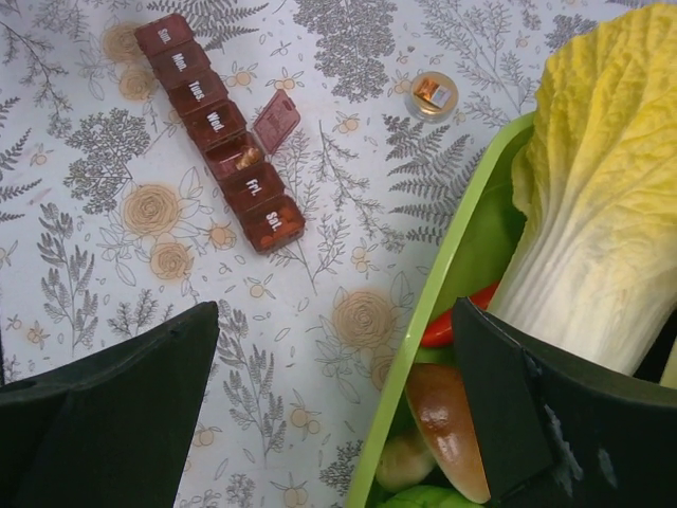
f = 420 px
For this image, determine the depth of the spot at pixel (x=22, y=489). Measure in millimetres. 62 millimetres
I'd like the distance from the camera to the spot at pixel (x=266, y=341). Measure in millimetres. 281 millimetres
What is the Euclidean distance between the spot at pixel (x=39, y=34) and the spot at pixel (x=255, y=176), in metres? 0.221 metres
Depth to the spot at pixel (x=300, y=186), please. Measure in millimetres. 311 millimetres
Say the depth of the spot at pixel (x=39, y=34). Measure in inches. 12.9 inches
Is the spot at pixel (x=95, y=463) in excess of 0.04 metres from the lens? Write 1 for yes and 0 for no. 1
